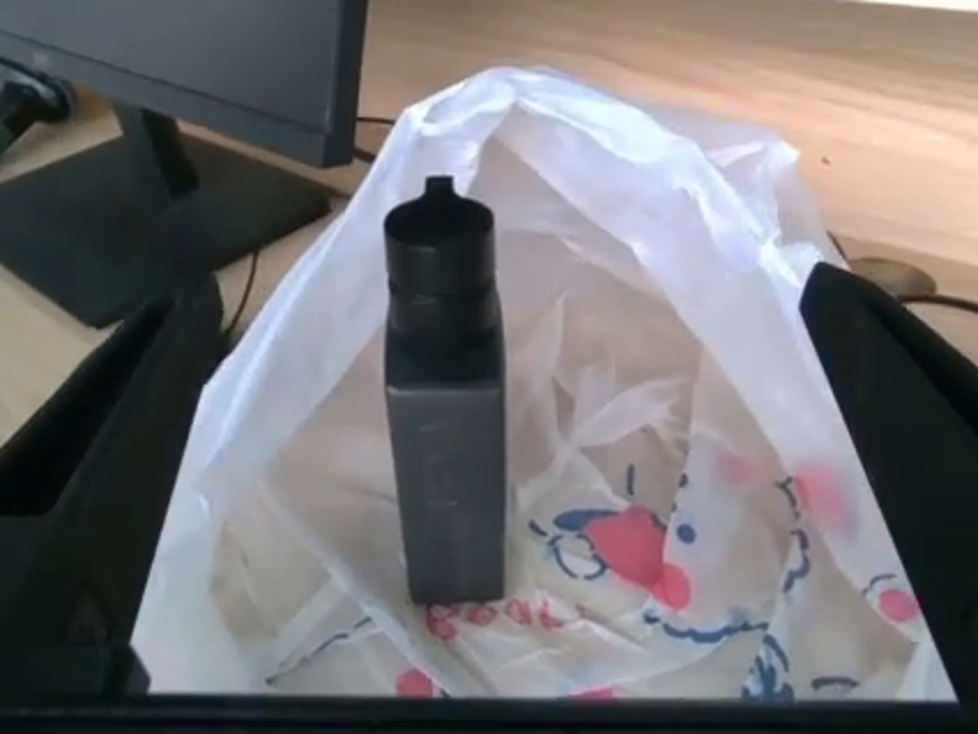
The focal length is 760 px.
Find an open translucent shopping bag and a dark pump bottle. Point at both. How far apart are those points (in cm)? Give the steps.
Open translucent shopping bag: pixel (652, 251), depth ≈ 28.4 cm
Dark pump bottle: pixel (445, 413), depth ≈ 20.6 cm
Gap in the image plane ≈ 9.1 cm
Depth gap = 28.4 - 20.6 = 7.8 cm
Straight-line distance = sqrt(gap in the image plane^2 + depth gap^2) = sqrt(9.1^2 + 7.8^2) = 12.0 cm
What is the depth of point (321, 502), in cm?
27.7
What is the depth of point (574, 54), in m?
0.48
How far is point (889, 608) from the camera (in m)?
0.23
